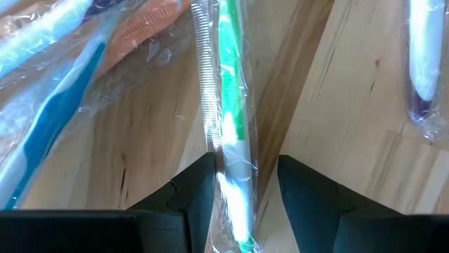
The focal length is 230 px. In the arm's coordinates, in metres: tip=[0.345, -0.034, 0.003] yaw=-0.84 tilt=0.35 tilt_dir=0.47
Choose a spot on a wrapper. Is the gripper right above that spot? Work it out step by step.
Wrapper: at (219, 14)
Going straight down, the gripper lands at: (246, 168)
Gap right in the picture ≈ -0.015 m
Gap up in the picture ≈ 0.063 m
Picture right, in the arm's axes = (cos(yaw), sin(yaw)) = (cos(-0.84), sin(-0.84)) = (0.667, -0.745)
Picture up, in the arm's axes = (-sin(yaw), cos(yaw)) = (0.745, 0.667)
Move = gap right × picture right + gap up × picture up = -0.015 × (0.667, -0.745) + 0.063 × (0.745, 0.667) = (0.037, 0.053) m
Goal = tip + move = (0.345, -0.034) + (0.037, 0.053) = (0.382, 0.019) m
Distance to move = √(0.037² + 0.053²) = 0.065 m
Lined up (within 0.02 m)? 0.065 ≥ 0.02, so no
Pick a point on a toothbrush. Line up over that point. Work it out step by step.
Toothbrush: at (58, 108)
Going straight down, the gripper lands at: (246, 168)
Gap right in the picture ≈ -0.072 m
Gap up in the picture ≈ 0.027 m
Picture right, in the arm's axes = (cos(yaw), sin(yaw)) = (cos(-0.84), sin(-0.84)) = (0.667, -0.745)
Picture up, in the arm's axes = (-sin(yaw), cos(yaw)) = (0.745, 0.667)
Move = gap right × picture right + gap up × picture up = -0.072 × (0.667, -0.745) + 0.027 × (0.745, 0.667) = (-0.028, 0.072) m
Goal = tip + move = (0.345, -0.034) + (-0.028, 0.072) = (0.317, 0.038) m
Distance to move = √((-0.028)² + 0.072²) = 0.077 m
Already lined up (within 0.02 m)? 0.077 ≥ 0.02, so no
